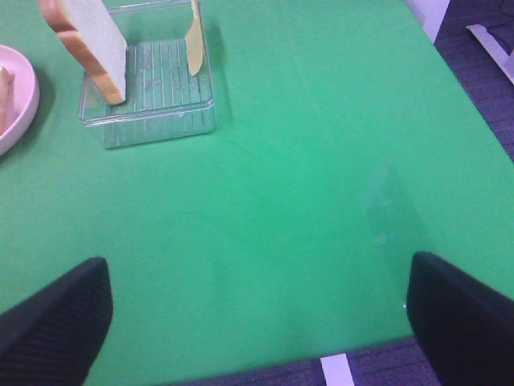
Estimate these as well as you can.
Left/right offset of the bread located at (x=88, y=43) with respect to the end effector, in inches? Measured left/right from the fingertips, the bread located at (x=88, y=43) sits 6.2 inches to the left.
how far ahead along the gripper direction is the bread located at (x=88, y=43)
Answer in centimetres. For the fingertips to be even with the bread located at (x=88, y=43), the arm must advance 32.0 centimetres.
